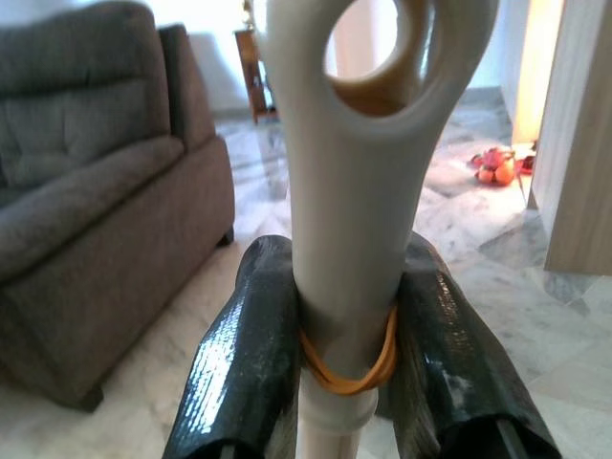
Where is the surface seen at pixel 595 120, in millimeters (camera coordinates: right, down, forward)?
(699, -262, 954)

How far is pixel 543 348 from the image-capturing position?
0.973m

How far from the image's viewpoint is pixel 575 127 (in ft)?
3.298

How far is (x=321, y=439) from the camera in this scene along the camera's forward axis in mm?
101

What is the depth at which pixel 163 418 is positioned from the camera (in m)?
0.984

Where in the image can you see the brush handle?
(359, 192)

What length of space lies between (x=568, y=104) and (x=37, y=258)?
138.9cm

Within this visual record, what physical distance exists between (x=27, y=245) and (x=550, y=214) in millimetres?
1374

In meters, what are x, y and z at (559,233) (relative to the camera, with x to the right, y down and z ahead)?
(0.731, 0.017, 1.136)

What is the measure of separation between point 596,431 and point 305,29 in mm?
1049

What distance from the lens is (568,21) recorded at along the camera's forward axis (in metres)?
1.175

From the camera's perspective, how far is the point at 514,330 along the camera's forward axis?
3.389 feet

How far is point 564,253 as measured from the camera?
1162mm

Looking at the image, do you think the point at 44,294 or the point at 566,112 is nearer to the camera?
the point at 44,294

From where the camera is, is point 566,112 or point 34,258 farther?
point 566,112

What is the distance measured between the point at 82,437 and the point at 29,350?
278 millimetres

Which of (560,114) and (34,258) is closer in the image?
(34,258)

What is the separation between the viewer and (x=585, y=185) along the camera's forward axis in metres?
1.041
